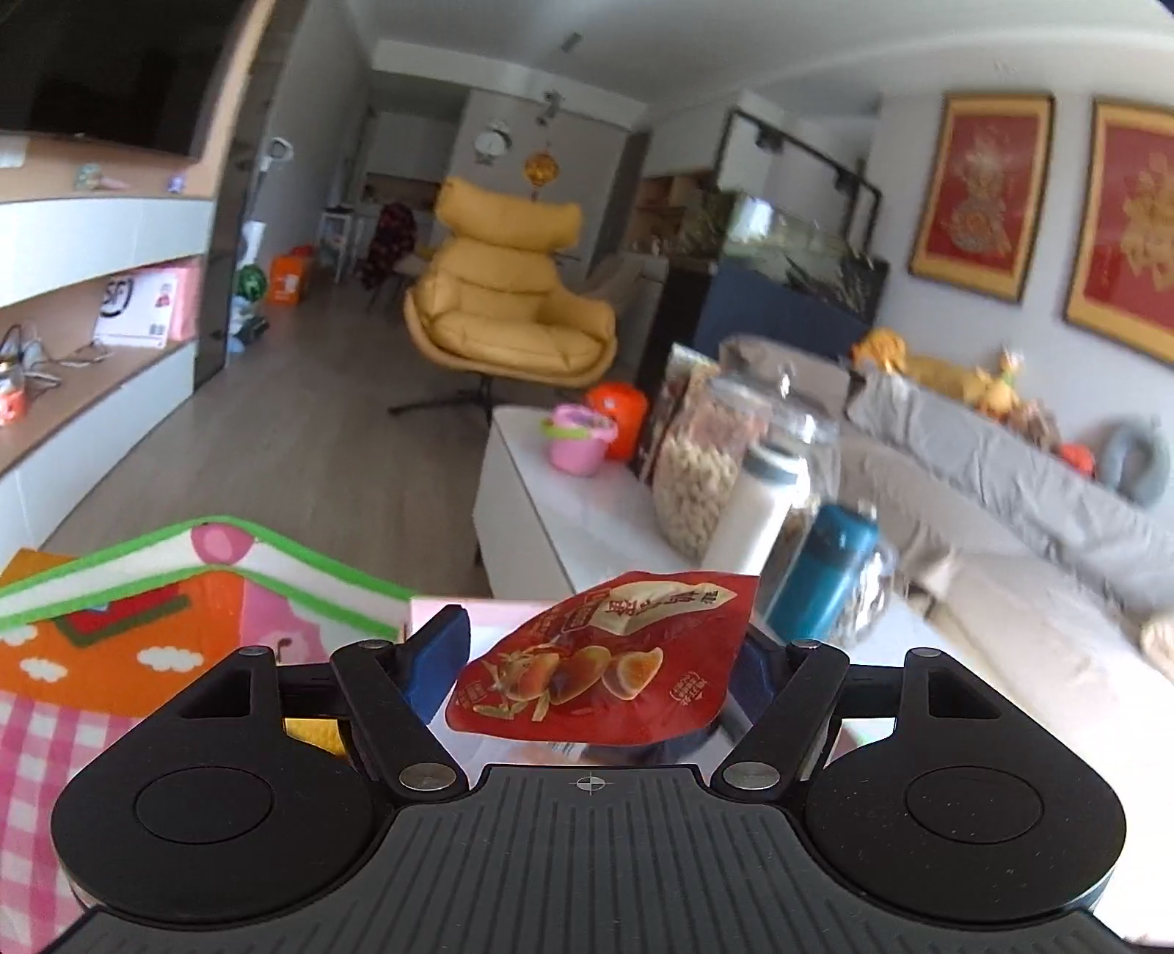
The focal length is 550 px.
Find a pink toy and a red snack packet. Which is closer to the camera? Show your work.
Pink toy: at (580, 435), depth ≈ 90.5 cm
Red snack packet: at (629, 660), depth ≈ 11.9 cm
Compare the depths: 11.9 < 90.5
Answer: red snack packet
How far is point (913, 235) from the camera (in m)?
2.145
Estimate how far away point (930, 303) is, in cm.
207.5
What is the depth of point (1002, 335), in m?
1.729
